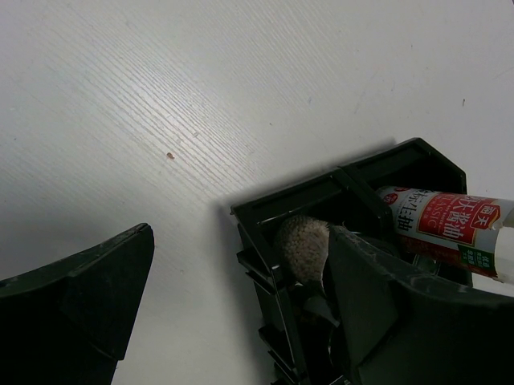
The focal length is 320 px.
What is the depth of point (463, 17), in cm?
40.8
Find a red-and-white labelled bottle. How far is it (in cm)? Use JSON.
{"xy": [446, 224], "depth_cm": 25.8}
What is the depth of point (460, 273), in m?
0.347
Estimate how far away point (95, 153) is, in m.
0.244
